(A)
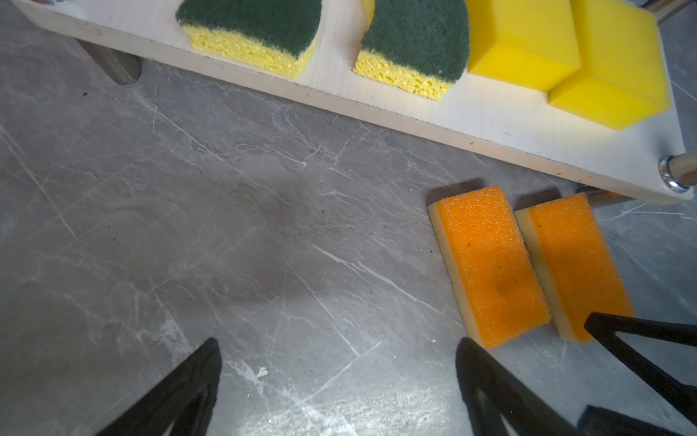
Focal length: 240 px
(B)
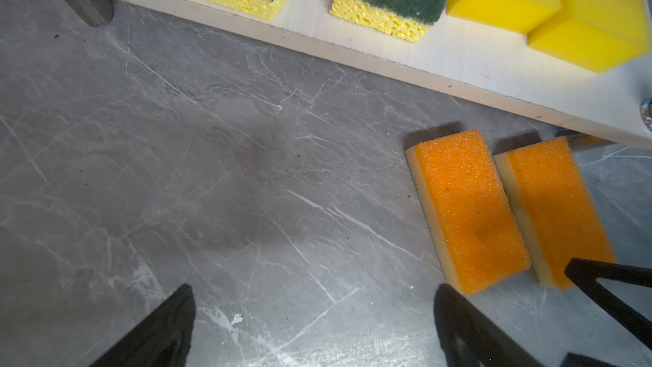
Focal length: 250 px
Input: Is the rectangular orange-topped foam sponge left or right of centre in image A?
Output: right
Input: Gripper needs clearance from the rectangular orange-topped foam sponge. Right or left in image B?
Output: left
